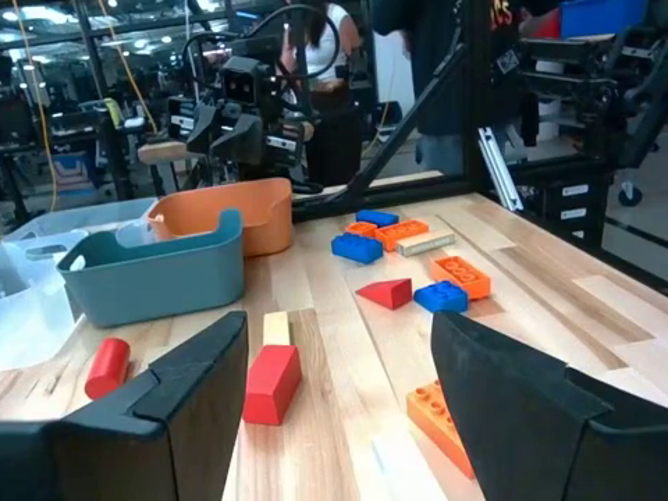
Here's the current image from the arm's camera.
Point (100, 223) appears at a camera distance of 69cm.
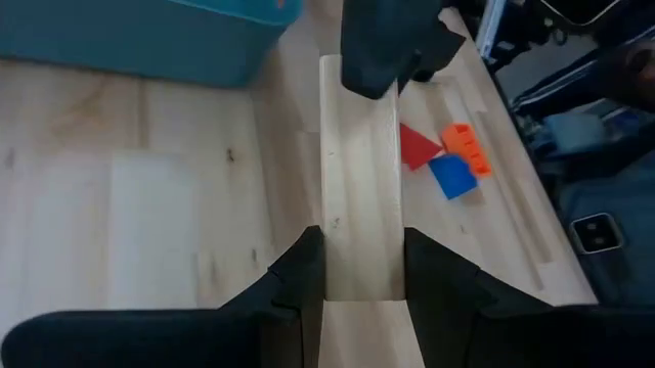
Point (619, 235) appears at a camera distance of 39cm.
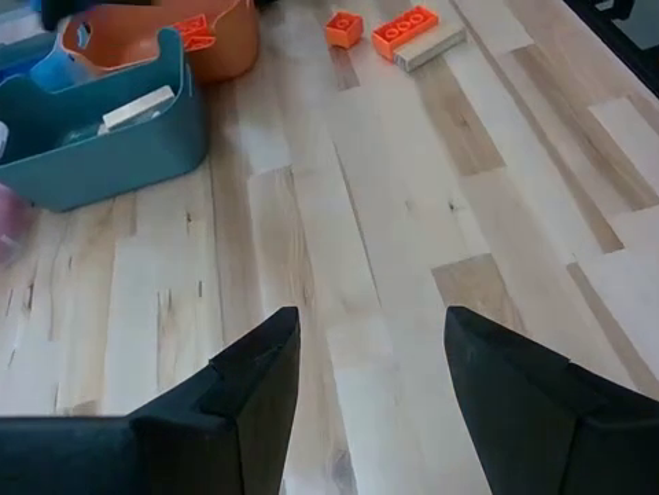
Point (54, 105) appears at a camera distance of 48cm.
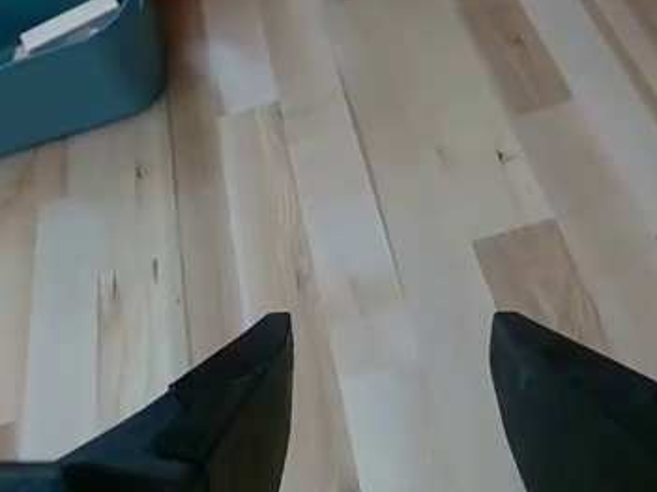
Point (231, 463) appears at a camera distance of 7cm.
